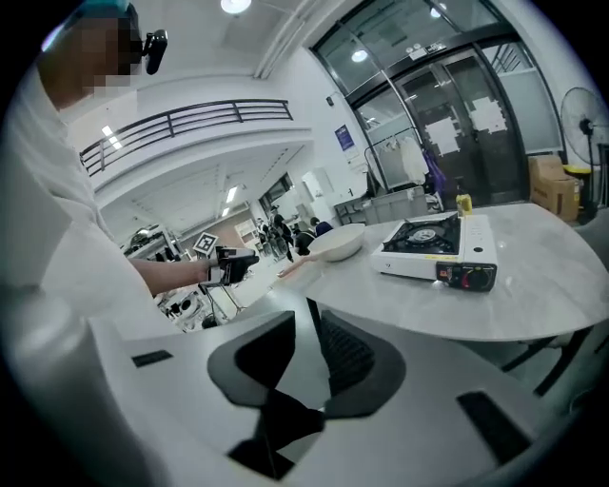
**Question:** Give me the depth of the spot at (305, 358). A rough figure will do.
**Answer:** 3 ft.

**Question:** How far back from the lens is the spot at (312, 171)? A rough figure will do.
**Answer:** 10 ft.

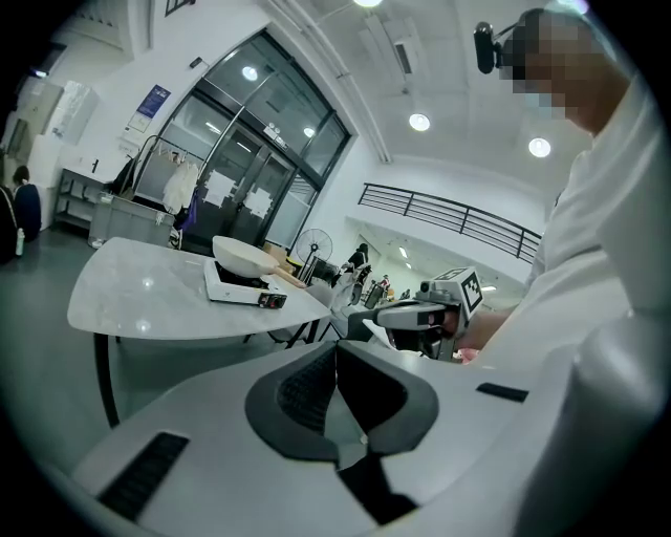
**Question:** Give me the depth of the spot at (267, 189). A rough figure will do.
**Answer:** 10 ft.

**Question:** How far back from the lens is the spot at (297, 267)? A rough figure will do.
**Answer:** 12 ft.

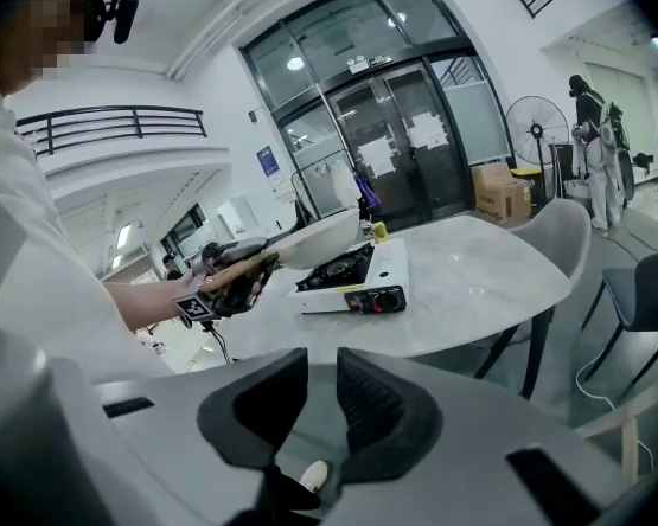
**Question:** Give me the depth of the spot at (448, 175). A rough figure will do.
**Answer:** 8 ft.

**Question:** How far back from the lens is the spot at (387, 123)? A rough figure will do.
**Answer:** 7 ft.

